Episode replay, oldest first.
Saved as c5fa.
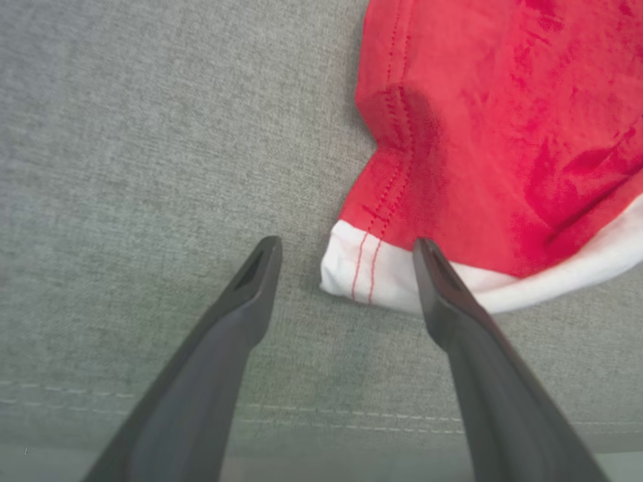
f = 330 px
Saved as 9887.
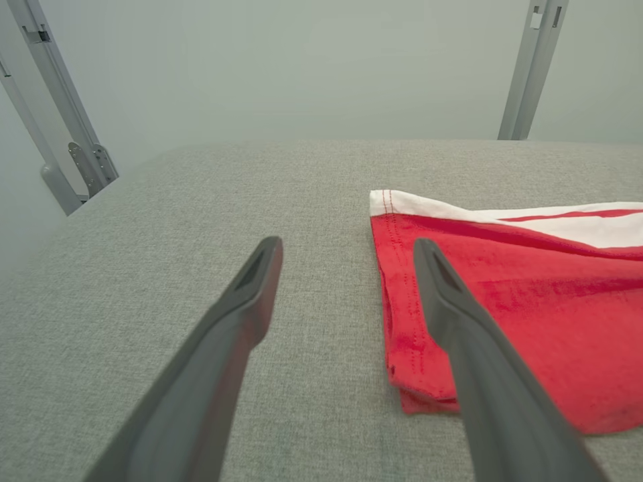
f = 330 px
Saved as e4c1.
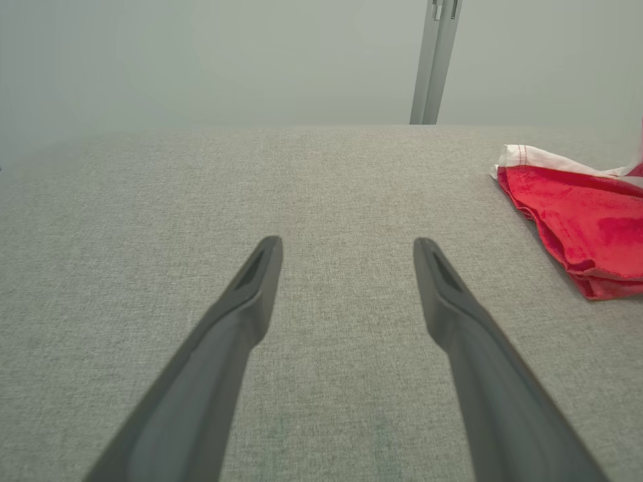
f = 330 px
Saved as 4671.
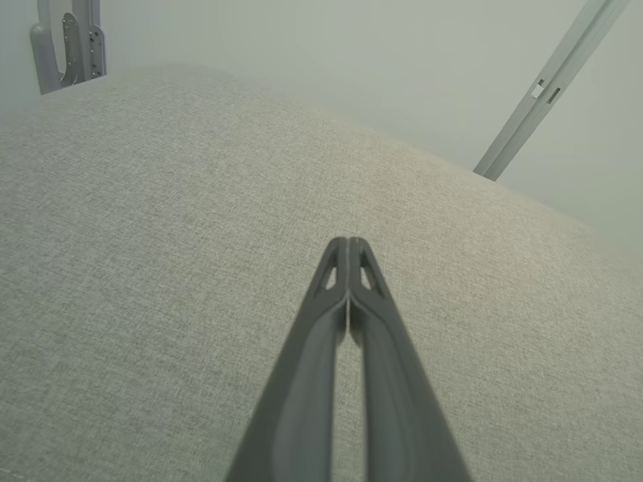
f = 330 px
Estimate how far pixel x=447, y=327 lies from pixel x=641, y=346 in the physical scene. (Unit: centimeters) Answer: 21.3 cm
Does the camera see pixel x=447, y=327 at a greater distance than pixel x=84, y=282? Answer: yes
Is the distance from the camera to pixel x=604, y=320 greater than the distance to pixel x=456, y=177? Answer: no
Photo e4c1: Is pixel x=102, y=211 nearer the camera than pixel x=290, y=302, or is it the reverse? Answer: pixel x=290, y=302
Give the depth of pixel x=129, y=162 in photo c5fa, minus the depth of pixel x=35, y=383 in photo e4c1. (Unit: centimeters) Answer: -7.0 cm
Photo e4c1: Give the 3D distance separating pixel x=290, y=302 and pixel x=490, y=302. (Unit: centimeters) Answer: 12.4 cm
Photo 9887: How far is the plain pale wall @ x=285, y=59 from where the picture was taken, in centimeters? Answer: 64.8 cm
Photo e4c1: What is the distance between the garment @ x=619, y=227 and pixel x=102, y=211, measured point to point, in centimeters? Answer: 40.1 cm
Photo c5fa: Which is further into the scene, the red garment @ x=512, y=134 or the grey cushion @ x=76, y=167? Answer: the red garment
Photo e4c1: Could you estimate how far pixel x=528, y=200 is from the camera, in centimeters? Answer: 25.6 cm
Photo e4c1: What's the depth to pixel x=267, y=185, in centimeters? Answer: 29.5 cm
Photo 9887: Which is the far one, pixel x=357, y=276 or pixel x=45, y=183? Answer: pixel x=45, y=183
